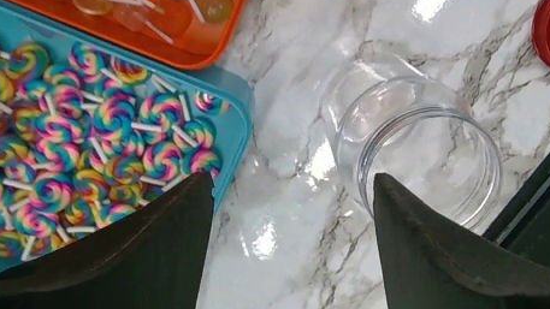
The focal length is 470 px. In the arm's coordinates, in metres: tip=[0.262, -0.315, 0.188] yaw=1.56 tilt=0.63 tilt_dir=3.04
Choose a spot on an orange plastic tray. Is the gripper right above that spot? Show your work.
Orange plastic tray: at (202, 45)
Spot straight below the gripper: (283, 90)
Error right in the picture ≈ -0.050 m
Error up in the picture ≈ 0.030 m
Picture right, in the arm's axes = (cos(yaw), sin(yaw)) = (cos(1.56), sin(1.56)) = (0.011, 1.000)
Picture up, in the arm's axes = (-sin(yaw), cos(yaw)) = (-1.000, 0.011)
Move = error right × picture right + error up × picture up = -0.050 × (0.011, 1.000) + 0.030 × (-1.000, 0.011) = (-0.031, -0.050) m
Target = tip + move = (0.262, -0.315) + (-0.031, -0.050) = (0.231, -0.365) m
Length of the move = √((-0.031)² + (-0.050)²) = 0.059 m
Lined up (within 0.02 m)? 0.059 ≥ 0.02, so no
